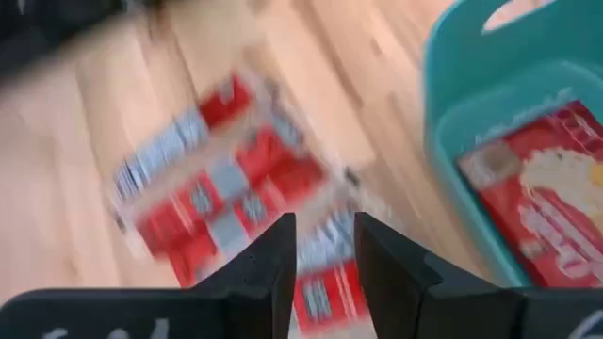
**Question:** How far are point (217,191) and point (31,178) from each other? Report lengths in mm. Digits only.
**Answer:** 250

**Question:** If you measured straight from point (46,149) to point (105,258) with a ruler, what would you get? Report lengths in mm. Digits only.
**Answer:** 161

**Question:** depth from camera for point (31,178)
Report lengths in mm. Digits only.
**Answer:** 351

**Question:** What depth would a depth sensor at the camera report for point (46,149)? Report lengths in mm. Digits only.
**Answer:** 357

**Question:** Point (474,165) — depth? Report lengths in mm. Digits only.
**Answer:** 229

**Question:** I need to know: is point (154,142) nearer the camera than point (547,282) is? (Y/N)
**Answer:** N

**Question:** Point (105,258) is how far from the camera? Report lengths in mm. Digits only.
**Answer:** 307

